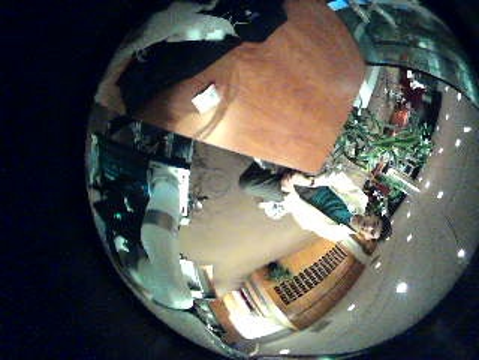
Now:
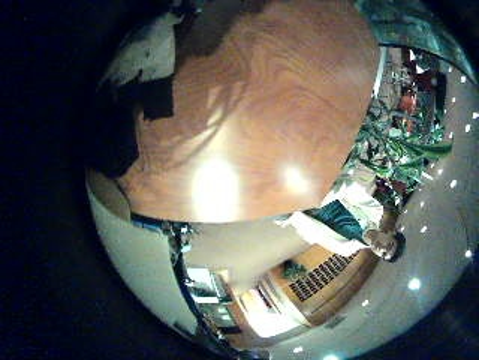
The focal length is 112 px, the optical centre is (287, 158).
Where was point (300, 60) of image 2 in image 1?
[316, 75]
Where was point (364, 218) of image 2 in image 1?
[351, 204]
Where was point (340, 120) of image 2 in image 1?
[333, 111]
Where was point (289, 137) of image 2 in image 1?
[306, 111]
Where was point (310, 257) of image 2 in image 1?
[296, 260]
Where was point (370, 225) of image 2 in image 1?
[357, 211]
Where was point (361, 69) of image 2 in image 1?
[349, 82]
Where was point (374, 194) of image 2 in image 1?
hidden
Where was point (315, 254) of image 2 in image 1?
[300, 257]
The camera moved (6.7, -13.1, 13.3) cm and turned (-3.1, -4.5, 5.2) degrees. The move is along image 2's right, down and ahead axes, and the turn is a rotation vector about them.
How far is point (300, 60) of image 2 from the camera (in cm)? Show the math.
Match in image 1: (316, 75)
Lens distortion: too large to triangulate
Depth ≈ 12.9 cm
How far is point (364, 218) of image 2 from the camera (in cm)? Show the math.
Match in image 1: (351, 204)
Lens distortion: too large to triangulate
Depth ≈ 57.0 cm
